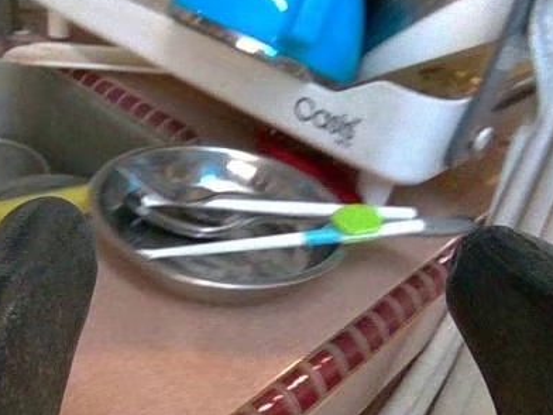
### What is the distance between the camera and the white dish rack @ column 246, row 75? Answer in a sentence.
It's 38.8 cm away.

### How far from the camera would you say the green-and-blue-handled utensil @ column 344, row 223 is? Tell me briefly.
30.4 cm from the camera.

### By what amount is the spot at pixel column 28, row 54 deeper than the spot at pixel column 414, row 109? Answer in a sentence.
The spot at pixel column 28, row 54 sits 19.5 cm further back.

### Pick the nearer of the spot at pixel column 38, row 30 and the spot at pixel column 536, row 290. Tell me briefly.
Should be the spot at pixel column 536, row 290.

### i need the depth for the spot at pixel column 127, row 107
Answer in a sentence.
It's about 48.9 cm away.

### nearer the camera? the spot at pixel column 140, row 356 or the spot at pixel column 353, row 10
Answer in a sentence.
It looks like the spot at pixel column 140, row 356 is nearer.

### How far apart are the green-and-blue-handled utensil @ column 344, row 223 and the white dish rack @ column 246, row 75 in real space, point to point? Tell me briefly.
Estimated: 14.2 cm.

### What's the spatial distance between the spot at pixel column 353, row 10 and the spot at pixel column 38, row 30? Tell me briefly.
Just about 35.8 cm.

